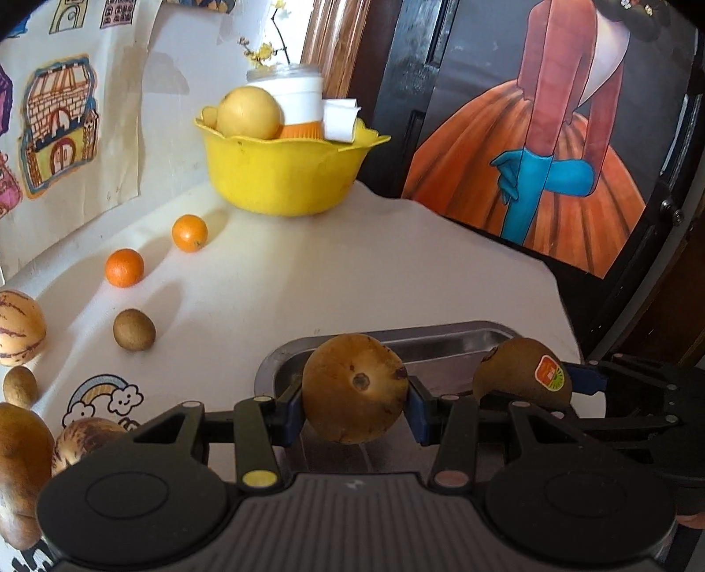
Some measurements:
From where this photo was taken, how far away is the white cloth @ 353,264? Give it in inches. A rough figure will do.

12 inches

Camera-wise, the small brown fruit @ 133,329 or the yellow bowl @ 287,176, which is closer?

the small brown fruit

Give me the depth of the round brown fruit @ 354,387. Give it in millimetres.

123 millimetres

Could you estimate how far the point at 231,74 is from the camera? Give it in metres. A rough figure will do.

0.32 metres

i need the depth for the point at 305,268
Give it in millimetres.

282 millimetres

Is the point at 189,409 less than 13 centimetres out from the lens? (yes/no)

yes

